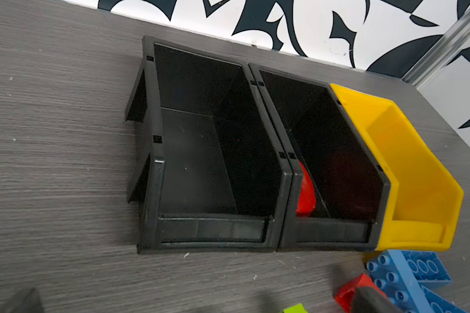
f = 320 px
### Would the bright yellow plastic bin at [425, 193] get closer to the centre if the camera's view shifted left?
no

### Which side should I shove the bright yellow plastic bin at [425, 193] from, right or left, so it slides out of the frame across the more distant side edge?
right

